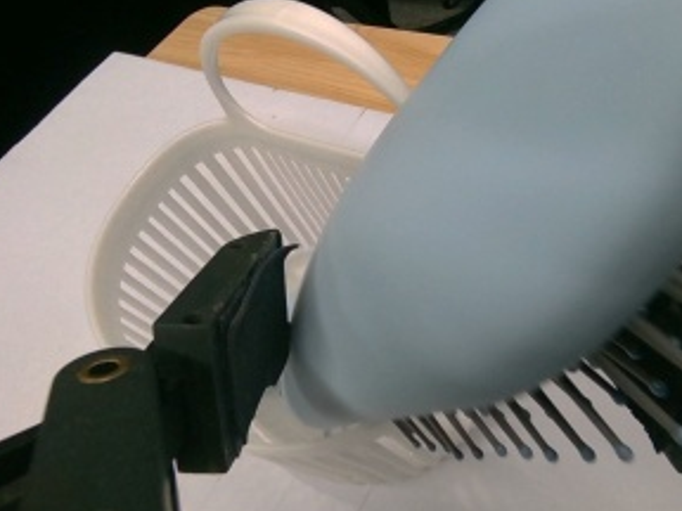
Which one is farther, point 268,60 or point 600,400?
point 268,60

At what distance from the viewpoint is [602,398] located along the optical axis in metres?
0.185

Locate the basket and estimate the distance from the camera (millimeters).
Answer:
(178, 209), 212 millimeters

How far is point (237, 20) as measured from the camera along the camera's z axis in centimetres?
14.3

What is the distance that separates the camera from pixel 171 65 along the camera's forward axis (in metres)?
0.431

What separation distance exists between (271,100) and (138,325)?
223 millimetres

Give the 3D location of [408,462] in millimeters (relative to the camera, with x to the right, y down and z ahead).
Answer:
(23, 70, 171)

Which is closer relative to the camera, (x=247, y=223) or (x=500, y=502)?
(x=500, y=502)

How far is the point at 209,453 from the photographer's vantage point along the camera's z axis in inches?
2.98

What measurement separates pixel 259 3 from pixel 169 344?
0.105 m

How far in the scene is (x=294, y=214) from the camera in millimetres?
222

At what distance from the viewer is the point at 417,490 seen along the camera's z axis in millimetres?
192

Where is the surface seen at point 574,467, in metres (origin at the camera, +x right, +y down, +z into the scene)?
(0.084, 0.077, 0.177)

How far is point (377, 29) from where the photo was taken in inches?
15.91

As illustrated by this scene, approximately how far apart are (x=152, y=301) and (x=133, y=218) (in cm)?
3.2

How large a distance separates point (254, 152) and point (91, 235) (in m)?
0.189

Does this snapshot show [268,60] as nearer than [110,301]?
No

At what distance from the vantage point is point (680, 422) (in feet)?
0.231
